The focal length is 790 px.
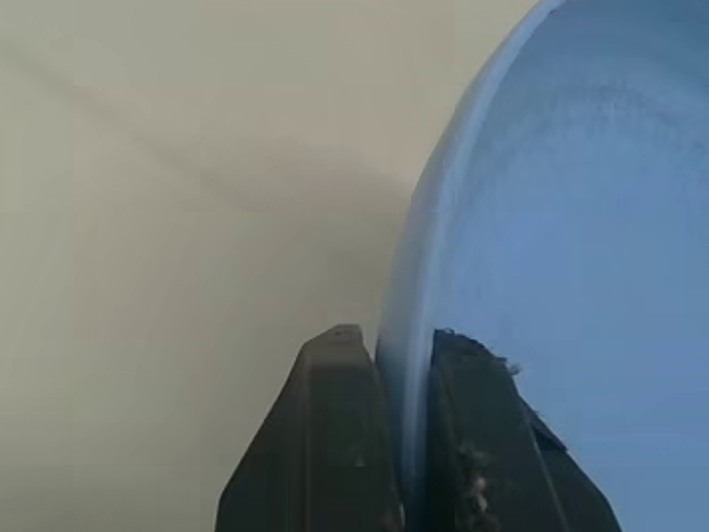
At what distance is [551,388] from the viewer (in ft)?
0.443

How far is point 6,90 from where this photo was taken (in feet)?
0.618

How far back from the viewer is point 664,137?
16.9cm

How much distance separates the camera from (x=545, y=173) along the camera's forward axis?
0.141m

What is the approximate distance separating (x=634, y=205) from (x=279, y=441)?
0.367 ft

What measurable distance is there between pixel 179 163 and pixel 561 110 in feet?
0.334

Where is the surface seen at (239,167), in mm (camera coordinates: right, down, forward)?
(-31, -27, 214)

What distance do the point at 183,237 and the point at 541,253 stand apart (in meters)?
0.094

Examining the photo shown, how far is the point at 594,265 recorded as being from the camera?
14.8cm

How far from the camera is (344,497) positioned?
2.50 inches

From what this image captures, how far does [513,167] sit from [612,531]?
78 millimetres

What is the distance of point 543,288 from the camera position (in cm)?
13.7

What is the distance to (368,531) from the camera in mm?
61

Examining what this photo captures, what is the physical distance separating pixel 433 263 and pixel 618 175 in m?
0.084

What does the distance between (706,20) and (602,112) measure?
34 mm

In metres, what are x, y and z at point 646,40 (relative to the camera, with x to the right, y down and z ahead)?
(0.058, -0.045, 0.160)

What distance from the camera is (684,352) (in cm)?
16.7

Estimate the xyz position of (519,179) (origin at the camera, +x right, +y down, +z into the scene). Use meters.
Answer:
(0.028, -0.015, 0.136)
